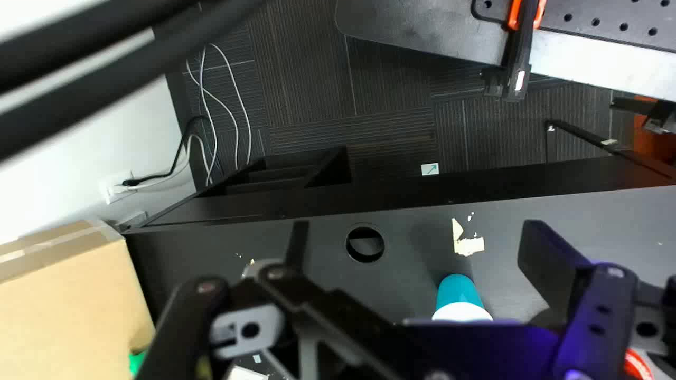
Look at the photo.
From where this photo was taken, how far away is the spot at <318, 215> in inches?
Answer: 28.5 in.
How far do you reckon the spot at <113, 116> is from the spot at <486, 114> in inches?
Answer: 48.6 in.
Given the spot at <113, 116> and the spot at <383, 348>, return the one farther from the camera.
Answer: The spot at <113, 116>.
Could you figure out which of the spot at <536, 137> and the spot at <373, 215> is farther away?
Answer: The spot at <536, 137>.
What's the distance to the spot at <210, 314> from the camera position in inches?
Answer: 3.8 in.
What depth would a depth sensor at the camera report for the spot at <486, 114> in inches?
Answer: 52.2 in.
